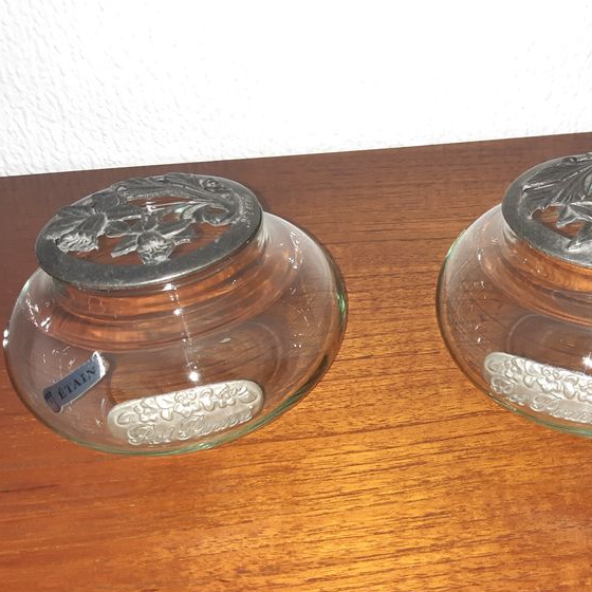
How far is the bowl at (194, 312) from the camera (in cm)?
26.1
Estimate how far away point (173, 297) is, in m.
0.231
